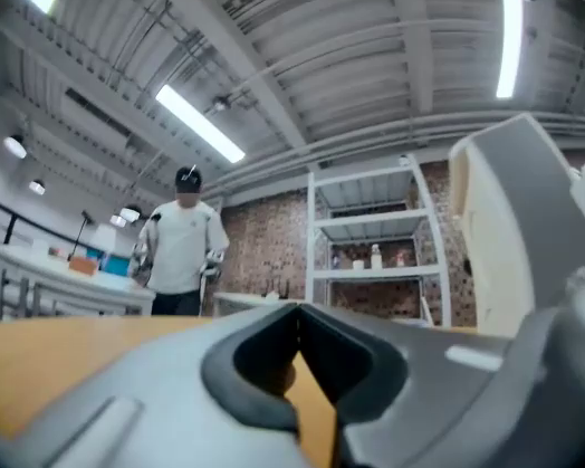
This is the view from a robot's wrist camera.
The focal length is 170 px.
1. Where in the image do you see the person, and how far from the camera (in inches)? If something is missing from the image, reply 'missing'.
(183, 248), 38.4 in
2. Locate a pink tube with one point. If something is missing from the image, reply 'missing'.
missing
